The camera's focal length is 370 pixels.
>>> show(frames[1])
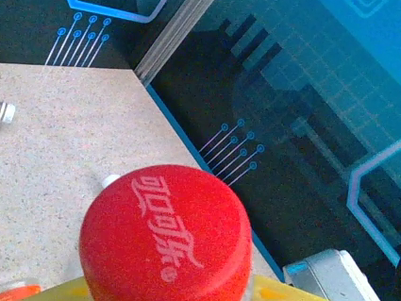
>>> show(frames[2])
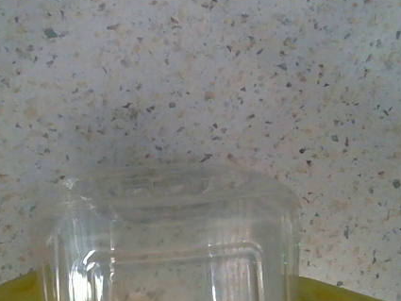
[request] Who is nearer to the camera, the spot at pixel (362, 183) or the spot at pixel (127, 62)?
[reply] spot at pixel (127, 62)
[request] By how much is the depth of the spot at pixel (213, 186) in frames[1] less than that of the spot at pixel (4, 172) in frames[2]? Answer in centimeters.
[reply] 4.9
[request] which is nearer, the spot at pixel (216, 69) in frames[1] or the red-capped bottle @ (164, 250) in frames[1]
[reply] red-capped bottle @ (164, 250) in frames[1]
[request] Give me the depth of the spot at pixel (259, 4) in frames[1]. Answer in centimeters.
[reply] 77.7
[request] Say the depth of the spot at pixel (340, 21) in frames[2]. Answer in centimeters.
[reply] 14.5
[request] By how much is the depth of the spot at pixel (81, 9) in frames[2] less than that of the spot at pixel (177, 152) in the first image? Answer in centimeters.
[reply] 72.0
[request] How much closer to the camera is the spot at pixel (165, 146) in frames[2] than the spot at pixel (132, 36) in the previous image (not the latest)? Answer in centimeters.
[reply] 70.6
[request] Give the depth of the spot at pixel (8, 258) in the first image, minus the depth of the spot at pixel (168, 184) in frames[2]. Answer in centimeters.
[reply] 32.0
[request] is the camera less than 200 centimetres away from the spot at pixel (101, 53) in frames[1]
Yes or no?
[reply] Yes
